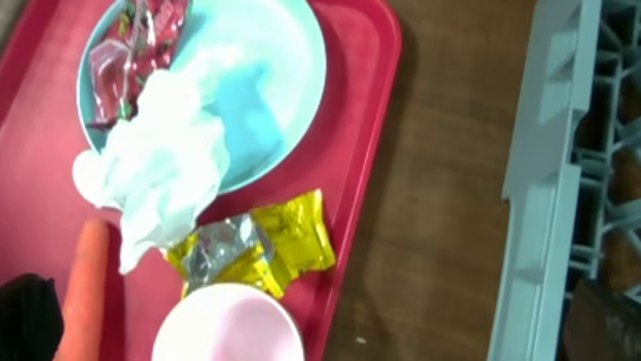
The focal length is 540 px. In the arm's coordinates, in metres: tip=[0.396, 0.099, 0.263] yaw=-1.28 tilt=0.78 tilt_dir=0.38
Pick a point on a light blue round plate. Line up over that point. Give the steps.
Light blue round plate: at (252, 15)
Spot straight below the gripper: (348, 301)
Error right in the image ≈ -0.069 m
Error up in the image ≈ 0.205 m
Image right, in the arm's axes = (cos(yaw), sin(yaw)) = (cos(-1.28), sin(-1.28)) = (0.287, -0.958)
Image up, in the arm's axes = (-sin(yaw), cos(yaw)) = (0.958, 0.287)
Move = error right * image right + error up * image up = -0.069 * (0.287, -0.958) + 0.205 * (0.958, 0.287) = (0.177, 0.125) m
New position = tip + move = (0.396, 0.099) + (0.177, 0.125) = (0.573, 0.224) m
Length of the move = sqrt(0.177^2 + 0.125^2) = 0.217 m
Lined up before moving (within 0.02 m)? 0.217 >= 0.02, so no
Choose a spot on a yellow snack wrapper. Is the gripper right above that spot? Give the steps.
Yellow snack wrapper: at (255, 248)
Spot straight below the gripper: (348, 301)
Error right in the image ≈ -0.052 m
Error up in the image ≈ 0.029 m
Image right, in the arm's axes = (cos(yaw), sin(yaw)) = (cos(-1.28), sin(-1.28)) = (0.287, -0.958)
Image up, in the arm's axes = (-sin(yaw), cos(yaw)) = (0.958, 0.287)
Move = error right * image right + error up * image up = -0.052 * (0.287, -0.958) + 0.029 * (0.958, 0.287) = (0.013, 0.058) m
New position = tip + move = (0.396, 0.099) + (0.013, 0.058) = (0.409, 0.157) m
Length of the move = sqrt(0.013^2 + 0.058^2) = 0.059 m
Lined up (within 0.02 m)? 0.059 >= 0.02, so no
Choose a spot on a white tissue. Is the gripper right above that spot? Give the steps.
White tissue: at (159, 167)
Spot straight below the gripper: (348, 301)
Error right in the image ≈ -0.116 m
Error up in the image ≈ 0.080 m
Image right, in the arm's axes = (cos(yaw), sin(yaw)) = (cos(-1.28), sin(-1.28)) = (0.287, -0.958)
Image up, in the arm's axes = (-sin(yaw), cos(yaw)) = (0.958, 0.287)
Move = error right * image right + error up * image up = -0.116 * (0.287, -0.958) + 0.080 * (0.958, 0.287) = (0.043, 0.134) m
New position = tip + move = (0.396, 0.099) + (0.043, 0.134) = (0.439, 0.233) m
Length of the move = sqrt(0.043^2 + 0.134^2) = 0.141 m
Lined up (within 0.02 m)? 0.141 >= 0.02, so no
